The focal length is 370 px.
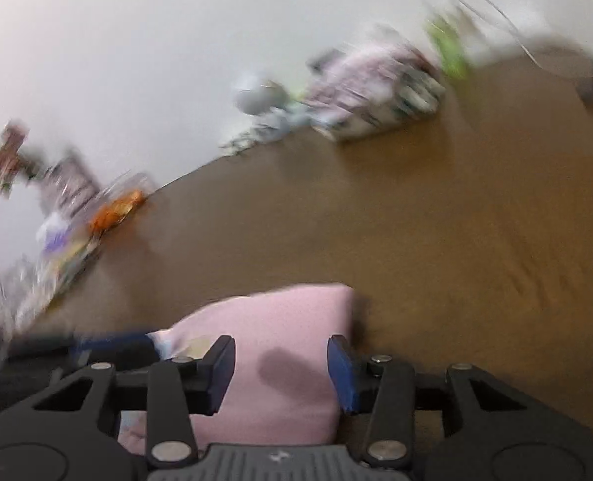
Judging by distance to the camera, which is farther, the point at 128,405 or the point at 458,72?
the point at 458,72

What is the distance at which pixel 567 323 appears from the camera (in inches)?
5.61

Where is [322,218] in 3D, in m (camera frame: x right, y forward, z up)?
(0.024, 0.348, 0.021)

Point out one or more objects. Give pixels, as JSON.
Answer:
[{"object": "pink garment", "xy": [282, 325]}]

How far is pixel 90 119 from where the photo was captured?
2.887ft

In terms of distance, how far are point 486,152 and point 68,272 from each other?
810 millimetres

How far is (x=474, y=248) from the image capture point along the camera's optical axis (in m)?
0.217

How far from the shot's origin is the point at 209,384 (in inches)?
3.74

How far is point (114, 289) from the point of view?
0.510m

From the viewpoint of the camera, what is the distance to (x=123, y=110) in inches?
32.86

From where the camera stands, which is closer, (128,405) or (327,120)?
(128,405)

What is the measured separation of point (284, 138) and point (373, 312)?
50.3 centimetres

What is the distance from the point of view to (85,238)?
0.909 meters

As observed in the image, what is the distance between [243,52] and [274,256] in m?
0.524

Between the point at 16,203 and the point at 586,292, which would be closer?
the point at 586,292

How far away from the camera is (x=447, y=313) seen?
19.1 centimetres

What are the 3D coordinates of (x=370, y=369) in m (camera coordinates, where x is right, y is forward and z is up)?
(0.021, 0.100, -0.036)

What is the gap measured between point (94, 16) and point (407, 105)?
0.771 meters
